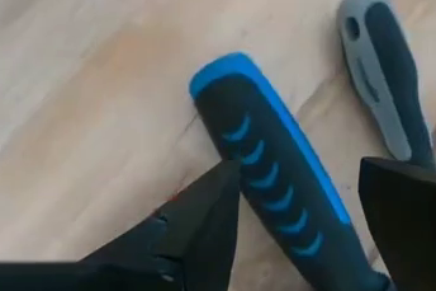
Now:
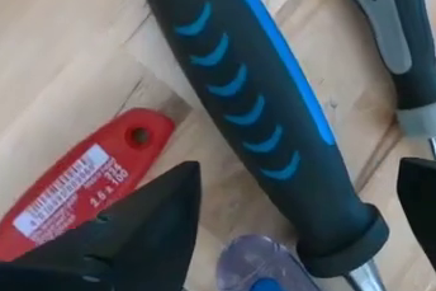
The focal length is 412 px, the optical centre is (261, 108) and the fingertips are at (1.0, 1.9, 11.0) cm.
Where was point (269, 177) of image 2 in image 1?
[299, 254]
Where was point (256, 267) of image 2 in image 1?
out of view
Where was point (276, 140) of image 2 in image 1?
[303, 222]
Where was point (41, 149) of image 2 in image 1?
[108, 228]
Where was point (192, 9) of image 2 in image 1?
[235, 121]
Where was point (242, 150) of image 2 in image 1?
[276, 232]
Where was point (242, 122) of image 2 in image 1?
[276, 208]
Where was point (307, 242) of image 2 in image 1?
out of view
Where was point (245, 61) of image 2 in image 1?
[276, 160]
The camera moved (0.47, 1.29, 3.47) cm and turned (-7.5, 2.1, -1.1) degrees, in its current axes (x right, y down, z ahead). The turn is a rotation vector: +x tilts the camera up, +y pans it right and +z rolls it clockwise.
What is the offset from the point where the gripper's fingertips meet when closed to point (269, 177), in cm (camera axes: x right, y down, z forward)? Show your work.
Match in image 1: (299, 254)
Lens distortion: small
Without the rotation = (299, 254) rotated by (7.5, -2.1, 1.1) degrees = (280, 196)
Parallax in y = 196 − 177 = 19 px
Pixels from centre = 196 − 108 = 88 px
Depth = (focal length × move down − pixels from centre × move ahead) / parallax = (412 × 1.29 − 88 × 3.47) / 19 = (531.48 − 305.36) / 19 = 226.12 / 19 = 11.9 cm
Right of the camera = (x − centre x) × depth / focal length = (269 − 261) × 11.9 / 412 = 0.2 cm
Down from the camera = (y − centre y) × depth / focal length = (177 − 108) × 11.9 / 412 = 2.0 cm
From the fingertips = (right, down, depth) − fingertips = (0.2, 2.0, 11.9) − (1.0, 1.9, 11.0) = (-0.8, 0.1, 0.9) cm
Between the fingers? maybe
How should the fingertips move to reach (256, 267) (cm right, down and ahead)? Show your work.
Match in image 1: out of view, so can't triangulate
Depth by eye ≈ 14.4 cm
Right of the camera = (x − centre x) × depth / focal length = (256 − 261) × 14.4 / 412 = -0.2 cm
Down from the camera = (y − centre y) × depth / focal length = (267 − 108) × 14.4 / 412 = 5.6 cm
From the fingertips = (right, down, depth) − fingertips = (-0.2, 5.6, 14.4) − (1.0, 1.9, 11.0) = (-1.2, 3.7, 3.4) cm
Between the fingers? no
